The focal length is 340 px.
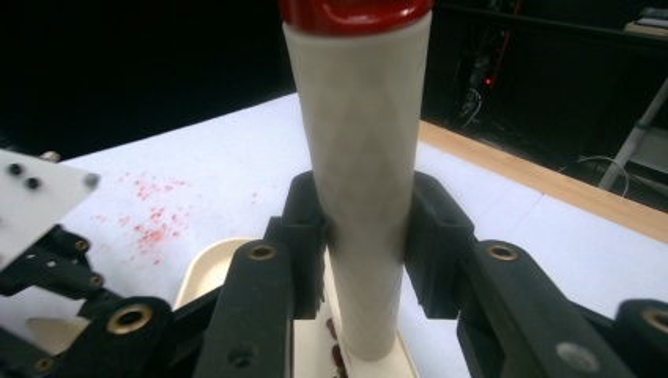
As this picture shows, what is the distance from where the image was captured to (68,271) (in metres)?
0.184

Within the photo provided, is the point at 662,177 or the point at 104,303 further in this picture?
the point at 662,177

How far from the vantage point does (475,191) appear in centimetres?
36.5

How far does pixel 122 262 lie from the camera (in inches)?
10.57

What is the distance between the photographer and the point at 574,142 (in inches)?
59.18

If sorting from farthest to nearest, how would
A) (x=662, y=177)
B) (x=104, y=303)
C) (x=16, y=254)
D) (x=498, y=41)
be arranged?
1. (x=498, y=41)
2. (x=662, y=177)
3. (x=104, y=303)
4. (x=16, y=254)

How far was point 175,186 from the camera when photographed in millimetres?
351

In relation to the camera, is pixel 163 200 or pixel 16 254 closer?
pixel 16 254

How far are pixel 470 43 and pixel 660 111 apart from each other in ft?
2.573

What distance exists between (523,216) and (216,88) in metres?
0.984

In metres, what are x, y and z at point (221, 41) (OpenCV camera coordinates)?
(-0.342, -0.449, 1.041)

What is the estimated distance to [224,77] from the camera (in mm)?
1087

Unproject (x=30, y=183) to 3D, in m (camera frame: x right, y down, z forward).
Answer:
(-0.115, -0.002, 0.129)

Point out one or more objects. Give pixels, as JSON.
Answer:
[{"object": "red cap", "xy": [356, 14]}]

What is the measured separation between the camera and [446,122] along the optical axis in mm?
1642

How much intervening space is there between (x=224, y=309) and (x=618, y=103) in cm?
172.1

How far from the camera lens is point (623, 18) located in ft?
4.399

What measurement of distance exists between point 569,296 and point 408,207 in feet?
0.810
